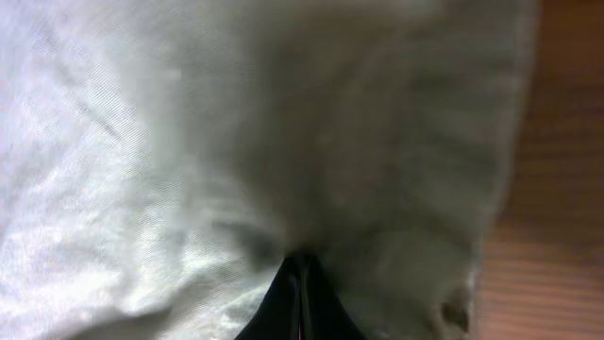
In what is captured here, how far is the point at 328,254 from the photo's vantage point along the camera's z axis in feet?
0.311

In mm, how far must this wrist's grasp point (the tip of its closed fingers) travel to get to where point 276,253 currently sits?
11

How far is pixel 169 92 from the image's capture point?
0.280ft

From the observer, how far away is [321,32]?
7.3 cm

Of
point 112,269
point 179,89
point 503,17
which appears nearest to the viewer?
point 503,17

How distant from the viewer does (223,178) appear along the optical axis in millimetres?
93

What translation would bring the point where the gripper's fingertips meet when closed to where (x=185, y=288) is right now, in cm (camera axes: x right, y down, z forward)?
(-4.0, 0.7, 1.3)

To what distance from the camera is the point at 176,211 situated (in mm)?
100

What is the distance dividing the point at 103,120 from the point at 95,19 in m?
0.028

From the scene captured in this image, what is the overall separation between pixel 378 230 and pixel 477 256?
0.029 m

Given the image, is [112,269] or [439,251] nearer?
[439,251]

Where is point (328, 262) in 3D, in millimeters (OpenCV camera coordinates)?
(9, 29, 95)

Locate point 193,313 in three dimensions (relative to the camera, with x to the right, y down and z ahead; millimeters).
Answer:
(-38, 52, 111)

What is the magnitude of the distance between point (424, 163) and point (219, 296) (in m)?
0.080

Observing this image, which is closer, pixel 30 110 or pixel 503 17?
pixel 503 17

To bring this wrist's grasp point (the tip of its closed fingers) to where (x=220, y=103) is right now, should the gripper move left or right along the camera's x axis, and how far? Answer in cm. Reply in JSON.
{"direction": "left", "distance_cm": 2.2}

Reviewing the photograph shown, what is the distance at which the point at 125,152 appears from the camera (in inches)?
3.76

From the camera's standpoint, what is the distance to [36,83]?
0.090 meters

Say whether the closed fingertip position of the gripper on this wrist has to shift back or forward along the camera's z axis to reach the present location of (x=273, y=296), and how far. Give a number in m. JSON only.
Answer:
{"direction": "back", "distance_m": 0.027}

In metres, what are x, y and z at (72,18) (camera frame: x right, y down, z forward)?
(-0.061, -0.041, 0.082)

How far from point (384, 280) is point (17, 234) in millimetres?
131

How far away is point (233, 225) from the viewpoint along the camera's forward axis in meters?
0.096

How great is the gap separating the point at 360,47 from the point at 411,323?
0.084 meters

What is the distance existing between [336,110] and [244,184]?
0.035m

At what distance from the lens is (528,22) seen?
6.4 cm

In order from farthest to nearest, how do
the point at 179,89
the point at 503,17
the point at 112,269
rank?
1. the point at 112,269
2. the point at 179,89
3. the point at 503,17

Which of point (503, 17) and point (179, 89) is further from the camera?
point (179, 89)
